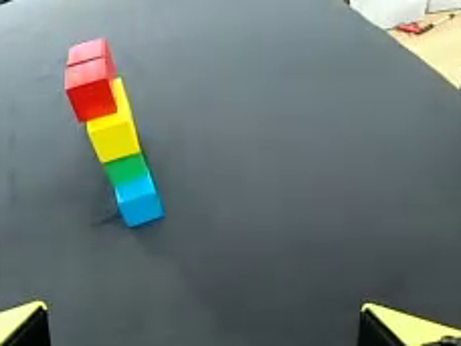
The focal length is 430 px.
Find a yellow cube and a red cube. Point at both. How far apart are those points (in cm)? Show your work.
Yellow cube: at (112, 134), depth ≈ 29.4 cm
Red cube: at (89, 79), depth ≈ 28.1 cm
Gap across the image ≈ 3.9 cm
Depth gap = 29.4 - 28.1 = 1.3 cm
Distance = sqrt(gap across the image^2 + depth gap^2) = sqrt(3.9^2 + 1.3^2) = 4.1 cm
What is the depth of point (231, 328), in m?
0.266
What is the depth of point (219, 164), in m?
0.374
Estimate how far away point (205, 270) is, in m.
0.301
